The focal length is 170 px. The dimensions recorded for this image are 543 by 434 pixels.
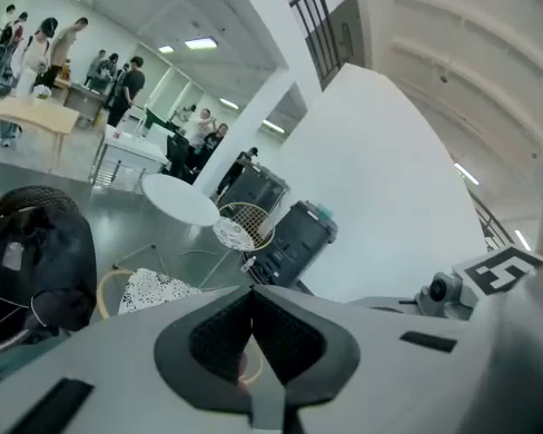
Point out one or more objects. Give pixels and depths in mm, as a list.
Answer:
- round white table (180, 200): 860 mm

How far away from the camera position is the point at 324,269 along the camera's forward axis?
264.1 centimetres

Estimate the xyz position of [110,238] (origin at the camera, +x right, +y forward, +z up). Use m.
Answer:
(-1.259, 0.995, -0.202)

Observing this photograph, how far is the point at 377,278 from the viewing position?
2331 mm

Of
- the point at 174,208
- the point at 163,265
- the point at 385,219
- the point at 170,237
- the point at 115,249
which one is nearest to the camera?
the point at 174,208

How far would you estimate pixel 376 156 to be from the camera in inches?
94.47

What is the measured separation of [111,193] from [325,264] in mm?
3034

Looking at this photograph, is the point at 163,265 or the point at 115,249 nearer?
the point at 115,249

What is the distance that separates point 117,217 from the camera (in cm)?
119.2

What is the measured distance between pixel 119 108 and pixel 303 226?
4.256 metres

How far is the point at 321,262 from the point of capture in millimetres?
2674

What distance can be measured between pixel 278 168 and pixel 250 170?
3.200 ft

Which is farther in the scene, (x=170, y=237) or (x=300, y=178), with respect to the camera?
(x=300, y=178)

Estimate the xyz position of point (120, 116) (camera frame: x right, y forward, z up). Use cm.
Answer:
(-322.6, 241.9, 214.7)

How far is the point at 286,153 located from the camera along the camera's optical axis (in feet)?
9.965

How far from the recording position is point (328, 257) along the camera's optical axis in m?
2.632

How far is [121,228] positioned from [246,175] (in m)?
1.626

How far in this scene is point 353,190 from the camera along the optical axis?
8.355 ft
